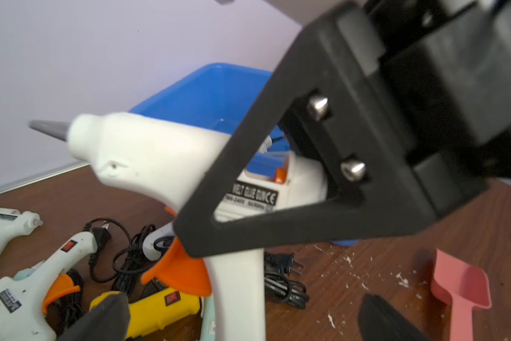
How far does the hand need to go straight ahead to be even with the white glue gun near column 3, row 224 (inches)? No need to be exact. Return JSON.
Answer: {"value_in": 8}
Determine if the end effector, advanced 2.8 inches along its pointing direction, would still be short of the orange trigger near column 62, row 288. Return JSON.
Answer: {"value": true}
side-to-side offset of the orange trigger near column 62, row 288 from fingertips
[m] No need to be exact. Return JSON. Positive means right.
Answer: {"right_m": -0.18}
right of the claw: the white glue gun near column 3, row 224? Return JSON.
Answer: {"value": false}
